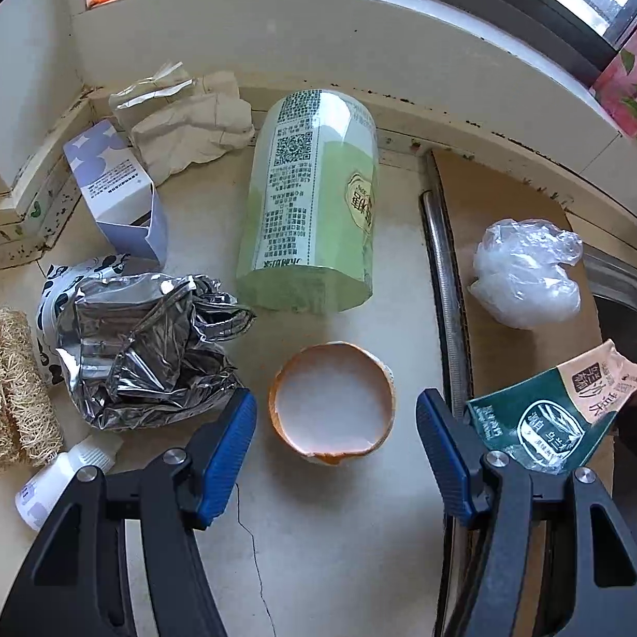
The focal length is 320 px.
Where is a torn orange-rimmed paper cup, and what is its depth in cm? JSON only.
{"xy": [334, 409], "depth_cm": 11.8}
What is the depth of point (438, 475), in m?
0.086
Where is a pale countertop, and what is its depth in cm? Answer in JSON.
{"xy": [334, 560], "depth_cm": 11.9}
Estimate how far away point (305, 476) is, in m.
0.132
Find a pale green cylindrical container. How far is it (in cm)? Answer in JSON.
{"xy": [313, 213], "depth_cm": 11.3}
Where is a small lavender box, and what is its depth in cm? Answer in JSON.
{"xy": [116, 192], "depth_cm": 12.2}
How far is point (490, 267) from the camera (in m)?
0.150
